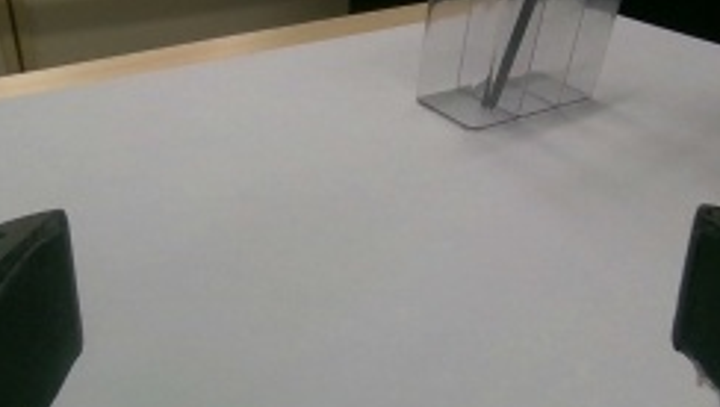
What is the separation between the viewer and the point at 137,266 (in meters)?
0.272

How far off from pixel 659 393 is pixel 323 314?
0.416 ft

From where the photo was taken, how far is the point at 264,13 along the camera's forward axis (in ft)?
5.703

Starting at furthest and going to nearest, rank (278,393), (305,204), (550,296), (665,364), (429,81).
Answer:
1. (429,81)
2. (305,204)
3. (550,296)
4. (665,364)
5. (278,393)

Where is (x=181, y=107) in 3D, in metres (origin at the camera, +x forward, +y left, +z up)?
(0.410, 0.117, 0.063)

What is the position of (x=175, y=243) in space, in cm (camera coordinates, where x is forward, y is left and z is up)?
(28.8, 8.5, -1.8)

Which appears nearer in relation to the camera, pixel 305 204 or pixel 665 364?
pixel 665 364

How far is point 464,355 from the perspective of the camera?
9.72 inches

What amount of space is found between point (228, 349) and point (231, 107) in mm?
215

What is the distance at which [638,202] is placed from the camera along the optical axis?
0.356 metres

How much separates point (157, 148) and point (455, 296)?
7.52 inches

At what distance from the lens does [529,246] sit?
31.2 centimetres

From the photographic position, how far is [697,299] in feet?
0.299

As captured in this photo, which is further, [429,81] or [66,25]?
[66,25]

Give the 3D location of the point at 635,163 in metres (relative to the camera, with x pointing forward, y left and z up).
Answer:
(0.396, -0.164, 0.024)

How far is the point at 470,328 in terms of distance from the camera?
260 millimetres

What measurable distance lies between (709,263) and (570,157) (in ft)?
1.041

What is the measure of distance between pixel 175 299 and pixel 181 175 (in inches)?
3.92

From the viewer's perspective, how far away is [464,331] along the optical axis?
25.8 centimetres

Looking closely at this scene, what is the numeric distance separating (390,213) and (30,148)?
205 mm

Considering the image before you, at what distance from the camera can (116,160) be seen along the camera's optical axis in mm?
345

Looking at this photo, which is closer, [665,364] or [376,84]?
[665,364]

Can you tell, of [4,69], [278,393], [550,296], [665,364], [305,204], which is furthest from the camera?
[4,69]
